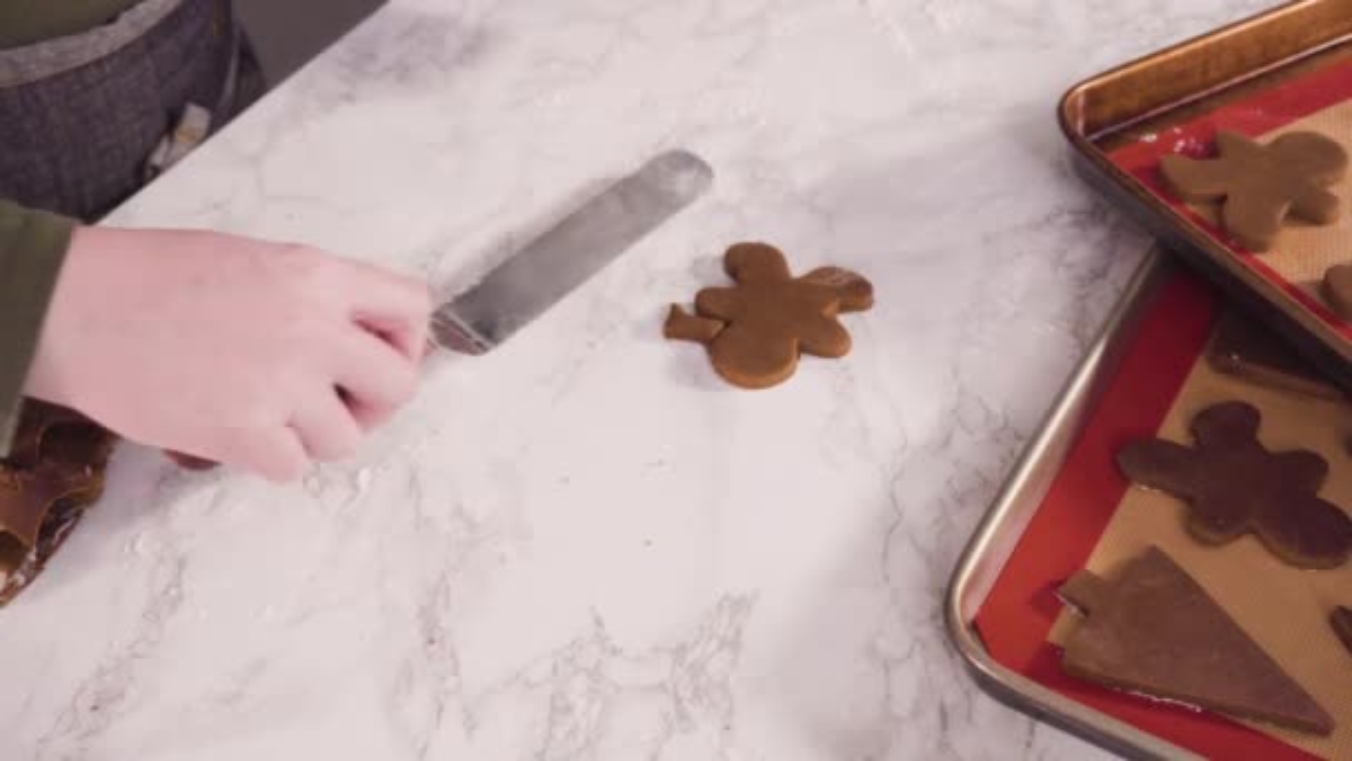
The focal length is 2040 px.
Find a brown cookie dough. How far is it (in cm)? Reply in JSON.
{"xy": [1177, 646], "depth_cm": 61.5}
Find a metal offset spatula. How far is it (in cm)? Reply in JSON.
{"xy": [561, 259], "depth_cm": 71.2}
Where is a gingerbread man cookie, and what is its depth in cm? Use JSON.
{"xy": [770, 317], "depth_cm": 69.4}
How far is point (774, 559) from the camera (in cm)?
64.5
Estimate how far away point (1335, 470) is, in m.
0.665
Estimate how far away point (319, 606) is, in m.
0.633
